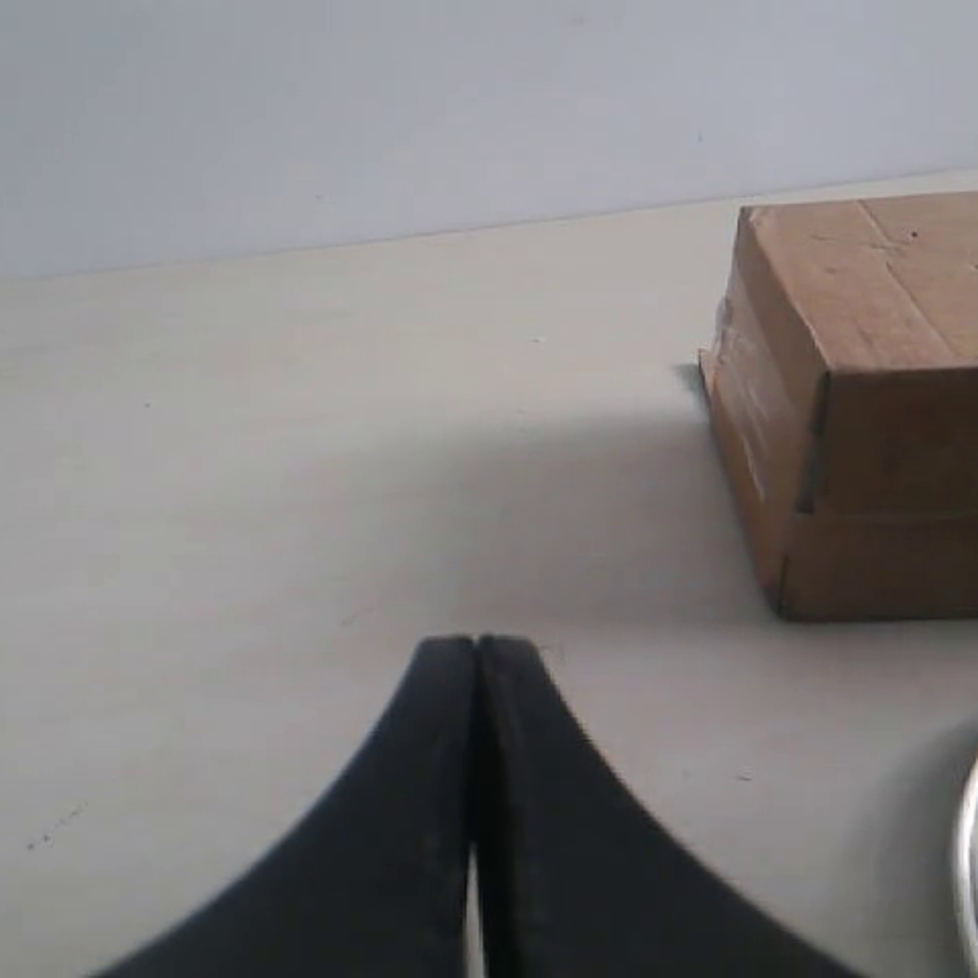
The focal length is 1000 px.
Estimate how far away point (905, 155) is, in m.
0.684
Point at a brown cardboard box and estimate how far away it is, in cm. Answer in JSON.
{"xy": [915, 367], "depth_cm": 29.8}
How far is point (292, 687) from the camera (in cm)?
36.0
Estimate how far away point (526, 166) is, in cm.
66.2
